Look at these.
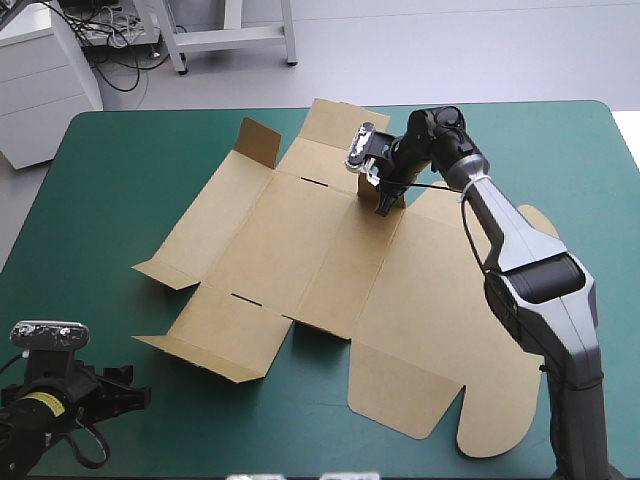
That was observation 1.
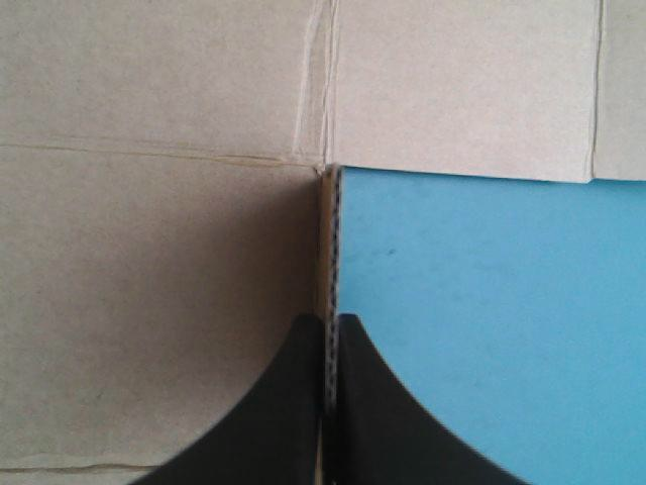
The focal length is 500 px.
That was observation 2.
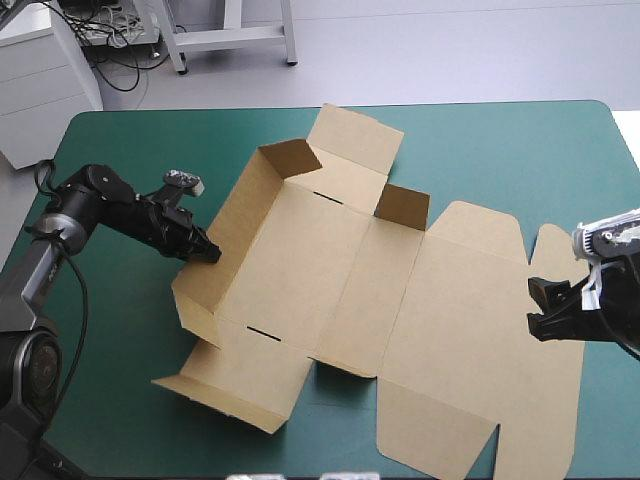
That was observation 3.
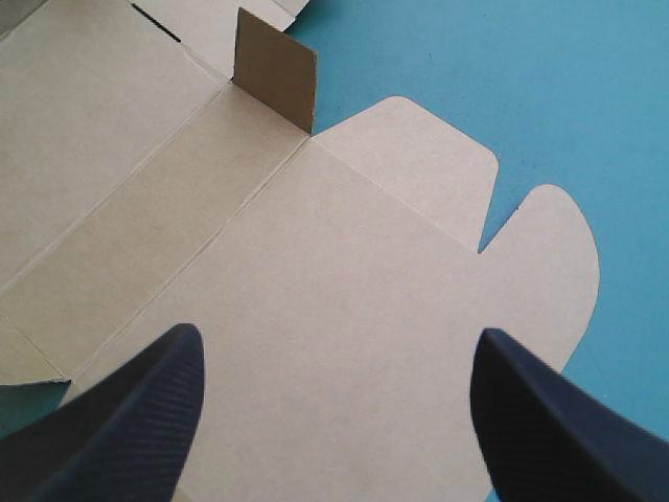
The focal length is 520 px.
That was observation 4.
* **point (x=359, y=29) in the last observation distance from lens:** 0.55 m
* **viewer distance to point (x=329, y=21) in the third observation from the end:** 0.18 m
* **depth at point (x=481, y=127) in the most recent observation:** 0.50 m
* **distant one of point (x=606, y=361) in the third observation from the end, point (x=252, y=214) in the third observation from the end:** Point (x=606, y=361) in the third observation from the end
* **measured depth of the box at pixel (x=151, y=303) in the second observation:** 0.17 m
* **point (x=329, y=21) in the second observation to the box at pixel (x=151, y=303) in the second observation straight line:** 0.12 m
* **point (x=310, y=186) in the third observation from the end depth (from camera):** 0.18 m
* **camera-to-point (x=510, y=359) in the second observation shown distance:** 0.20 m
